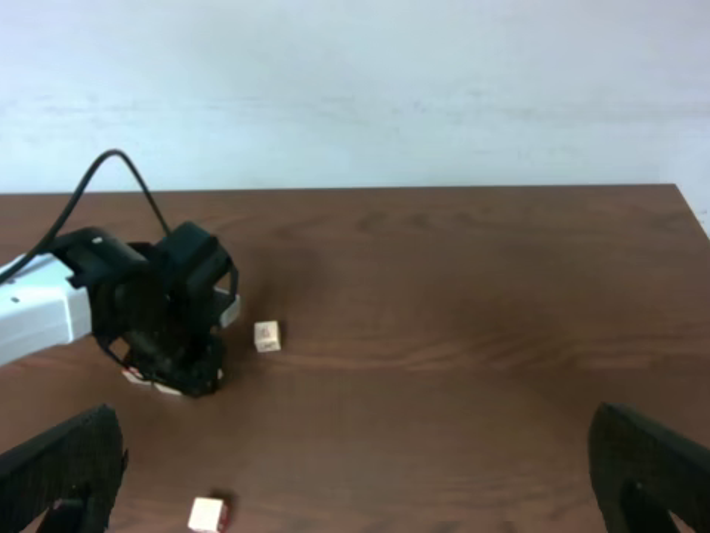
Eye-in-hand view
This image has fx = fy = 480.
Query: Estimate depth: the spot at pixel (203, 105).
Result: 30.3 inches
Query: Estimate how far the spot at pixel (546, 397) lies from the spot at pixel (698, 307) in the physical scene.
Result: 11.1 inches
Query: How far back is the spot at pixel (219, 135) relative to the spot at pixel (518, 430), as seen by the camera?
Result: 8.9 inches
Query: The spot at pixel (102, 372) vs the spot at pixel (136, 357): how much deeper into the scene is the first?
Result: 5.6 inches
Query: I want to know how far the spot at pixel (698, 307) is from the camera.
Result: 27.1 inches
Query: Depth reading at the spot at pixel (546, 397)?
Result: 24.0 inches
